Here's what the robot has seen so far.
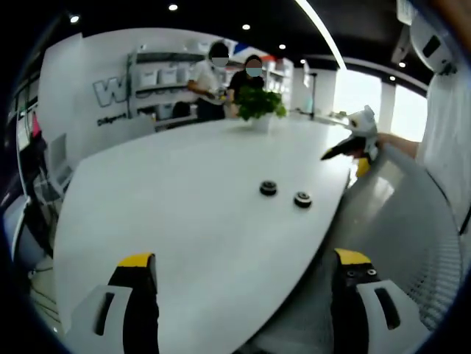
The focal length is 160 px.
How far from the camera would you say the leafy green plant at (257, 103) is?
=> 867 millimeters
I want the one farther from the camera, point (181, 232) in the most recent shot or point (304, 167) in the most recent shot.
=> point (304, 167) in the most recent shot
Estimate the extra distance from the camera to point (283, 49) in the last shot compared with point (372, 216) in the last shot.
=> 3182 millimeters
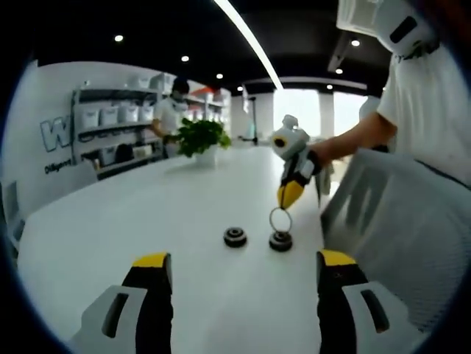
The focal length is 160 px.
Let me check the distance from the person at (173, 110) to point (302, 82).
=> 4752 millimeters
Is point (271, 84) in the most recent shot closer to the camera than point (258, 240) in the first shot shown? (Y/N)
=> N
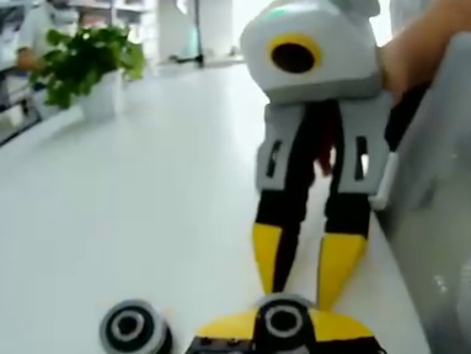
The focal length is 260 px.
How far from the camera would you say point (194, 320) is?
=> 139 millimeters
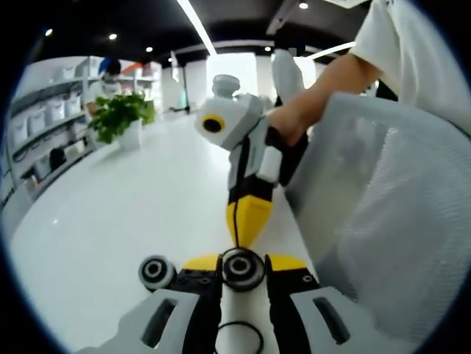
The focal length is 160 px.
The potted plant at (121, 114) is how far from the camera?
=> 493 millimeters
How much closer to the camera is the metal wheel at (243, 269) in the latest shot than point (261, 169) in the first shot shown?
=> 357 millimeters
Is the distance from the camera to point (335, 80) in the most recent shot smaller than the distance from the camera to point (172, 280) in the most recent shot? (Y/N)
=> N
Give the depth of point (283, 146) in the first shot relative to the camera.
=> 707 millimeters
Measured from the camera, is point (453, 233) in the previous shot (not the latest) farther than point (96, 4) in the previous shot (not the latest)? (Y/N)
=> N
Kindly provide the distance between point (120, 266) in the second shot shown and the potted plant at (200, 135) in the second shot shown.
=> 766 millimeters
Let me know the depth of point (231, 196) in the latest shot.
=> 176 millimeters
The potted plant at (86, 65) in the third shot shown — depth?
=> 575 millimeters
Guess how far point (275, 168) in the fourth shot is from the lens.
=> 144 millimeters
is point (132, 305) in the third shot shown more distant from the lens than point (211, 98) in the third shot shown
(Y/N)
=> N
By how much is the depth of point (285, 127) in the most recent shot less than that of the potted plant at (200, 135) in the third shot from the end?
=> 627 millimeters
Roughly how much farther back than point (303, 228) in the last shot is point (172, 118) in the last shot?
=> 1262 millimeters
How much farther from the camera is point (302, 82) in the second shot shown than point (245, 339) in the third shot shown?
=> 4170 millimeters
